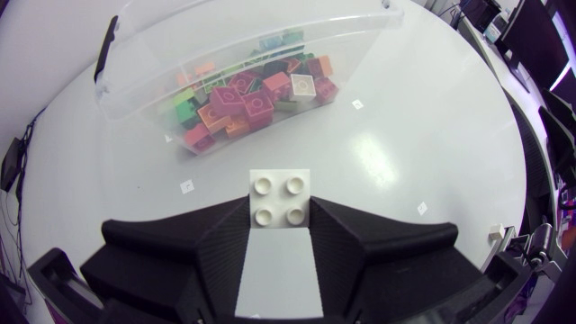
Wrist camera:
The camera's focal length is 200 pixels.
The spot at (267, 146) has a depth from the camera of 27.5 centimetres.
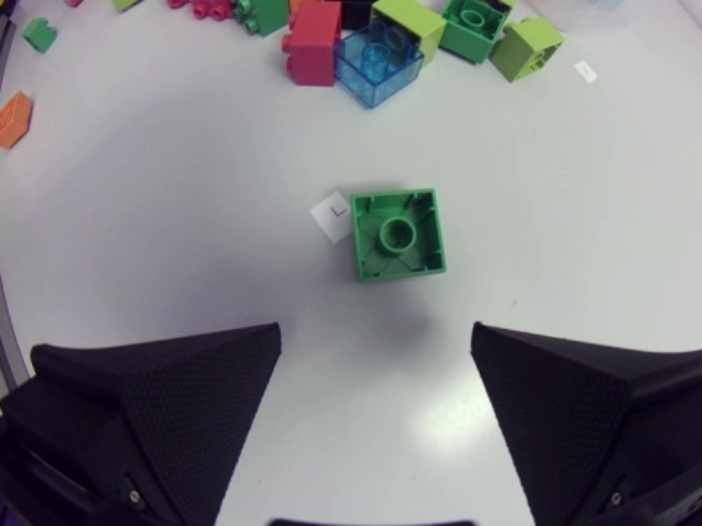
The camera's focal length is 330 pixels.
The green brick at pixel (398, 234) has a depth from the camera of 12.6 centimetres.
